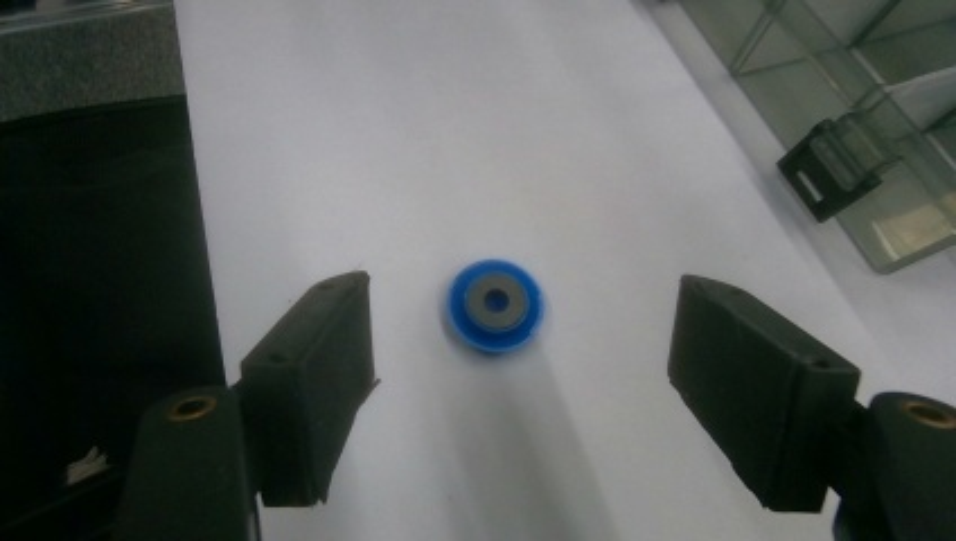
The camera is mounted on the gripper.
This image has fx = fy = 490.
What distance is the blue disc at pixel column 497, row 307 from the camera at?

about 5.8 inches

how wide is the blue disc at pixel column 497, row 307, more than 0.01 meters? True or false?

true

